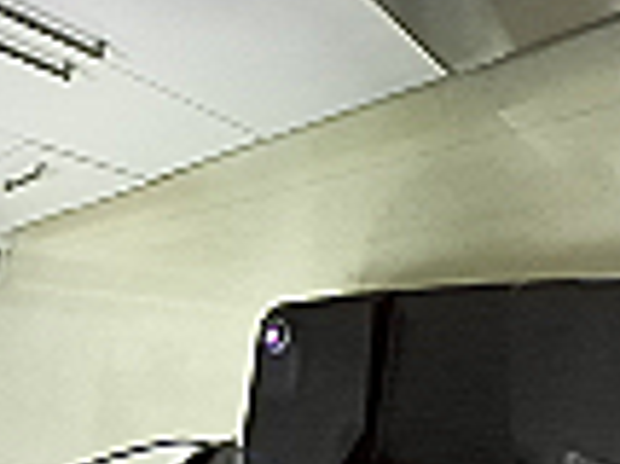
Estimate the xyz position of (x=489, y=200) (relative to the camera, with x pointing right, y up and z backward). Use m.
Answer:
(0.327, 0.058, -0.943)

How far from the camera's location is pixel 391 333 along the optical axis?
2.456 feet

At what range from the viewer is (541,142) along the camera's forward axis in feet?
2.97

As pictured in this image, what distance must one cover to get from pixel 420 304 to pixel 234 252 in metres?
0.72

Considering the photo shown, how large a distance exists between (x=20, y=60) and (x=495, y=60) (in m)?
0.85

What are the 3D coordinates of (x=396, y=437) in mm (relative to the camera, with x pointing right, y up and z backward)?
(115, -272, -683)

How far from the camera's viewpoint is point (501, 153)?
94.6cm

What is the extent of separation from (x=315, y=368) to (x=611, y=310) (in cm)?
40.4

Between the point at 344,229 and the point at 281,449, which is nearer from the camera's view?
the point at 281,449

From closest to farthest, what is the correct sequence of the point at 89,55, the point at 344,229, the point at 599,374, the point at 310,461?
the point at 599,374
the point at 310,461
the point at 89,55
the point at 344,229

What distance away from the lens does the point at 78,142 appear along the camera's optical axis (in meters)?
1.29

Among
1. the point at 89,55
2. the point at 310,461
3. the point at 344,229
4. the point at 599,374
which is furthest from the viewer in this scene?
the point at 344,229

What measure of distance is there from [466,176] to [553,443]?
1.820 ft

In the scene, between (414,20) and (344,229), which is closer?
(414,20)

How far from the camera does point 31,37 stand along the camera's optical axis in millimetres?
867

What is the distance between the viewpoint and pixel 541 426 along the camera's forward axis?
0.54 meters

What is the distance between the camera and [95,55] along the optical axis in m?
0.89

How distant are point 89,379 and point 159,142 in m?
0.90

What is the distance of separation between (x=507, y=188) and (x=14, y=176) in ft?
4.59

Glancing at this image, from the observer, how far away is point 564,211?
2.812 ft

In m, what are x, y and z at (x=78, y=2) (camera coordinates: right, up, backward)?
(-0.347, 0.345, -0.797)

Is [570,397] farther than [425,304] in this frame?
No

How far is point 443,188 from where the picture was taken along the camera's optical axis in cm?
100.9
